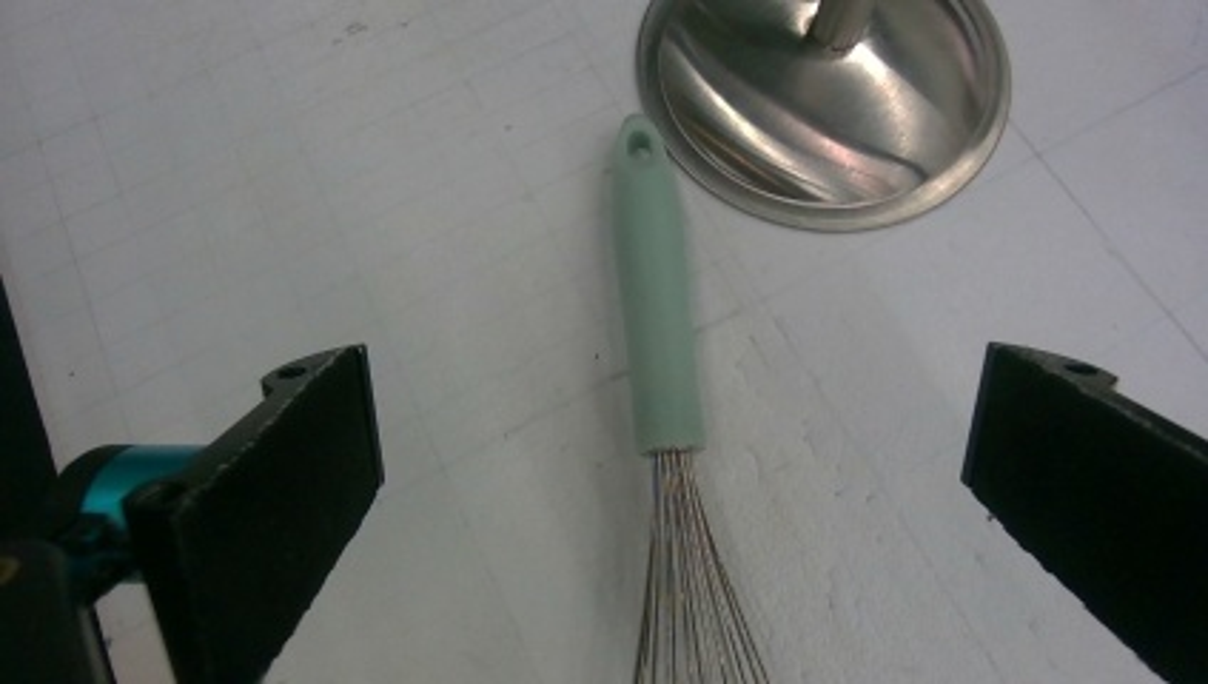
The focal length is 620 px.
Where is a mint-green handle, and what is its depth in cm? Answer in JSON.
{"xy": [648, 218], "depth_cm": 20.9}
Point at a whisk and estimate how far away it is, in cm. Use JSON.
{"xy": [699, 648], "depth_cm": 19.4}
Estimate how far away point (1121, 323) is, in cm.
21.6
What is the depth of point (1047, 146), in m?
0.235
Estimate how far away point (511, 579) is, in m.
0.201
